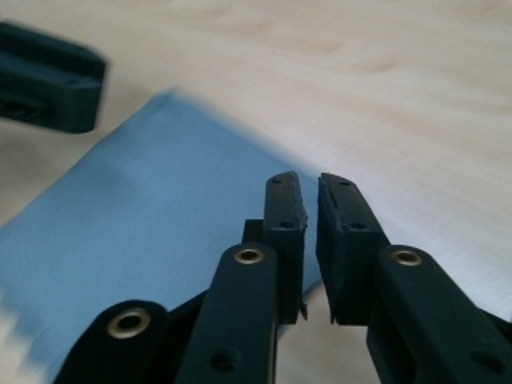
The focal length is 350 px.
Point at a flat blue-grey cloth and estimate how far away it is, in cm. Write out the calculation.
Pixel: (149, 224)
Opposite edges: (19, 329), (284, 160)
Apparent size = √((284 - 19)² + (329 - 160)²) = 314 px
True size ≈ 12.7 cm
Depth = focal length · true size / apparent size = 350 · 12.7 / 314 = 14.2 cm
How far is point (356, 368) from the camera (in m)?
0.110
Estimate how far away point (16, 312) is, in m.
0.139
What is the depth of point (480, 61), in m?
0.169
